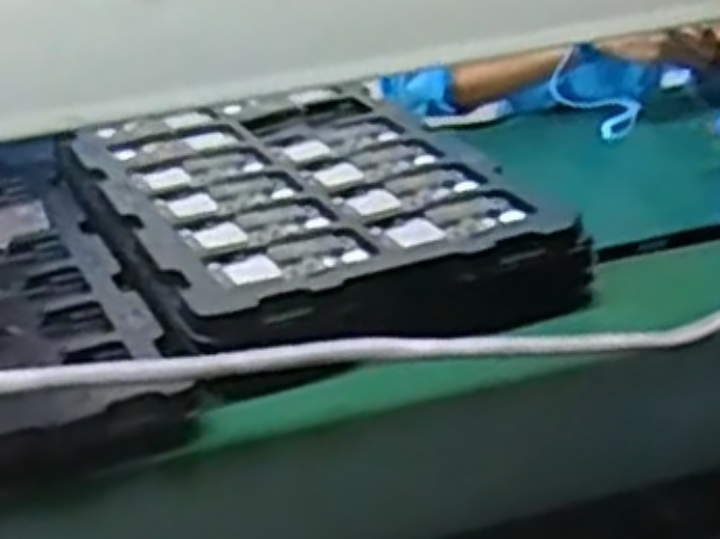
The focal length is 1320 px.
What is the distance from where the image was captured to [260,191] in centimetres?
117.3

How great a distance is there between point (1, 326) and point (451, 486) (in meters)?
0.382

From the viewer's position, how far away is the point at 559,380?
39.52 inches

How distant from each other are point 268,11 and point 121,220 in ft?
2.944

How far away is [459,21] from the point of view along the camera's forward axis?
282 mm

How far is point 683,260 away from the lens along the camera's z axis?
107.0 cm

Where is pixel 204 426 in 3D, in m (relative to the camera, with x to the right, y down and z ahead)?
(-0.110, 0.111, 0.922)

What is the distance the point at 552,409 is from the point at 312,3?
76.9 centimetres

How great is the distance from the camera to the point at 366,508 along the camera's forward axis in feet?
3.283

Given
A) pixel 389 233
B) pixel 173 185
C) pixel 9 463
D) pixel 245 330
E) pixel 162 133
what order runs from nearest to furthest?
pixel 9 463 → pixel 245 330 → pixel 389 233 → pixel 173 185 → pixel 162 133

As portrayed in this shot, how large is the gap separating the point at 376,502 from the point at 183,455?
16.3 cm

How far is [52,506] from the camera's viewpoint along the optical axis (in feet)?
2.907

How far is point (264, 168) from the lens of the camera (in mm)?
1221

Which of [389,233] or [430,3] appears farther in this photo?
[389,233]

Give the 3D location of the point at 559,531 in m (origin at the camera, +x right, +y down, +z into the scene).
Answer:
(0.120, 0.158, 0.790)

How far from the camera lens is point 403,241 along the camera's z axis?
1.052m

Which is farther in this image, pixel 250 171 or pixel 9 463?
pixel 250 171

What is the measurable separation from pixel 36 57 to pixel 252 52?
44 millimetres

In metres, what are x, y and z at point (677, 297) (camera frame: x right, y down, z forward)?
(0.245, 0.022, 1.029)

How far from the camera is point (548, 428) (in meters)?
1.002

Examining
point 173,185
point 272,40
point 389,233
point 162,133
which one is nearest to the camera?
point 272,40

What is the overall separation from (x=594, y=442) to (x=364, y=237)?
0.242 meters

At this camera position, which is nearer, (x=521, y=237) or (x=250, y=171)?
(x=521, y=237)
